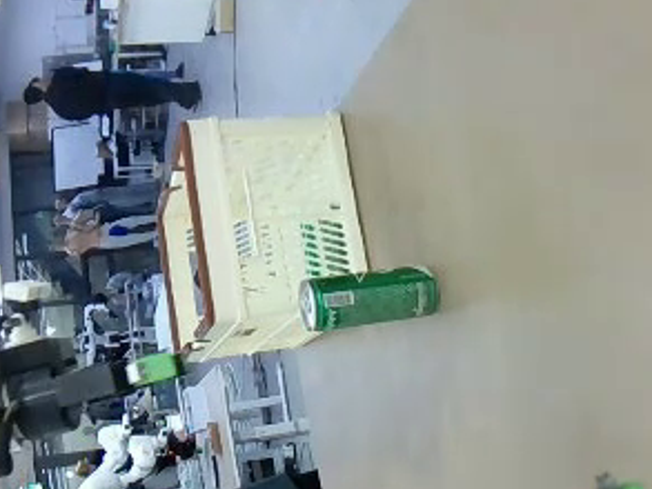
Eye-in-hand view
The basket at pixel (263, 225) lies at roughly 33 in from the camera.
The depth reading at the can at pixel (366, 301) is 28 in.
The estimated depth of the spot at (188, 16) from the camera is 146 in.
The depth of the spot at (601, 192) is 19 in.
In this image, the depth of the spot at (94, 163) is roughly 185 in.
